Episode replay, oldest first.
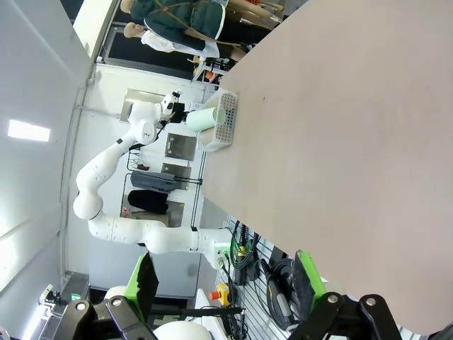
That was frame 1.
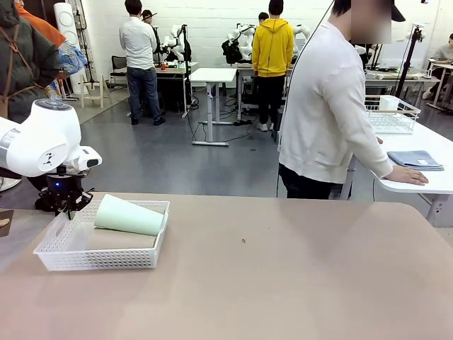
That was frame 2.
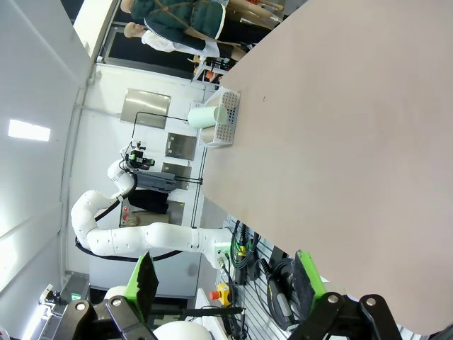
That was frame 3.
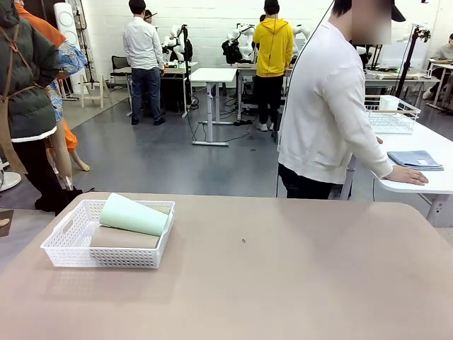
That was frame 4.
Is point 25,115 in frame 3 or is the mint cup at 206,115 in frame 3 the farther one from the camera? point 25,115 in frame 3
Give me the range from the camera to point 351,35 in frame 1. 0.368m
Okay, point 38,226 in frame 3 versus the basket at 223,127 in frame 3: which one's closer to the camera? the basket at 223,127 in frame 3
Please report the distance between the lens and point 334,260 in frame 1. 0.359m
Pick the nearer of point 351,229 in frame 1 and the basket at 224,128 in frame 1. point 351,229 in frame 1
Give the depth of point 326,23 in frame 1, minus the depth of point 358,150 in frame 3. 0.091m
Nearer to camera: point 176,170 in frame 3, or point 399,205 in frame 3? point 399,205 in frame 3
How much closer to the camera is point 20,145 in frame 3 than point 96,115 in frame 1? 1.799m
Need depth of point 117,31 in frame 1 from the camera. 3.747m
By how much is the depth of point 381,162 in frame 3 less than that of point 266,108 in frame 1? 0.371m
